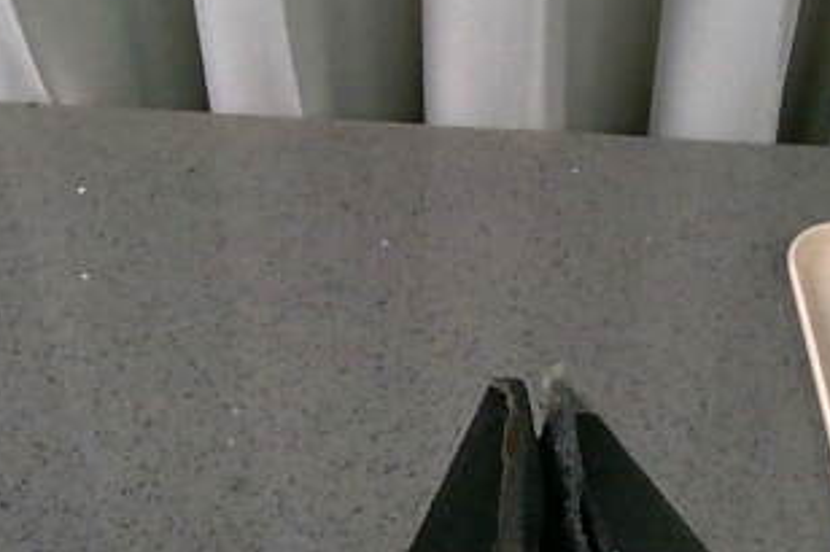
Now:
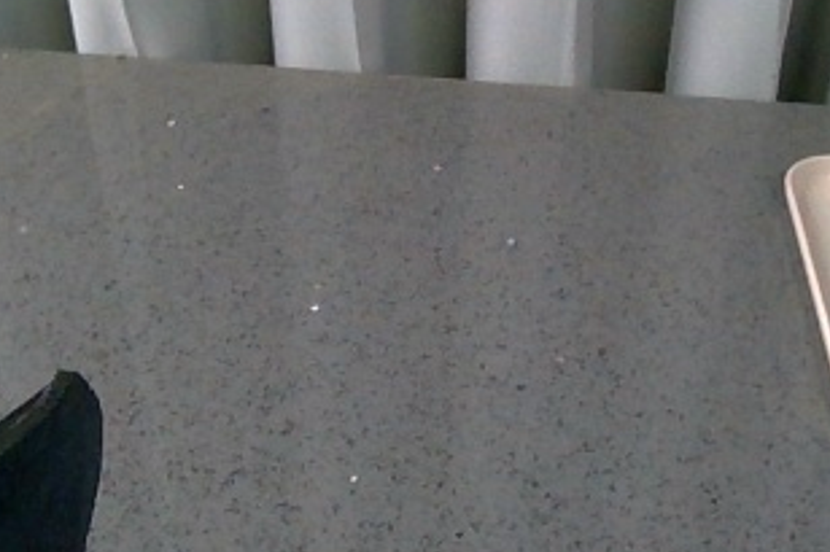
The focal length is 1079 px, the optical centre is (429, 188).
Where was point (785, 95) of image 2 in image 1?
[786, 134]
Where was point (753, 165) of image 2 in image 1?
[750, 230]
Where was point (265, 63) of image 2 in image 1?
[196, 107]
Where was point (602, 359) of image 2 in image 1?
hidden
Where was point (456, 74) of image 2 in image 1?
[413, 115]
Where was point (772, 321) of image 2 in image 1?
[775, 448]
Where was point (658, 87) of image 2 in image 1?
[641, 127]
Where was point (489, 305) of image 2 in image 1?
[438, 433]
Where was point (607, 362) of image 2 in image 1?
hidden
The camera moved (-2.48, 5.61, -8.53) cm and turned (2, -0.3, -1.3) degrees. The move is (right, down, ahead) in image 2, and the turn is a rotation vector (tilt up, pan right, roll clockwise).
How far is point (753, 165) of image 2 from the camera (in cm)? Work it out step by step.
Match in image 1: (750, 230)
Lens distortion: small
With the camera's turn undone = (750, 230) rotated by (-2, 0.3, 1.3) degrees = (755, 275)
Parallax in y = 275 - 165 = 110 px
Pixels from centre = 275 - 188 = 87 px
Depth = (focal length * move down - pixels from centre * move ahead) / parallax = (1079 * 5.61 - 87 * (-8.53)) / 110 = (6053.19 - (-742.11)) / 110 = 6795.3 / 110 = 61.8 cm
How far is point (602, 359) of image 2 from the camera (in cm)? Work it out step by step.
Match in image 1: hidden, so can't triangulate
Estimated depth: about 47.1 cm
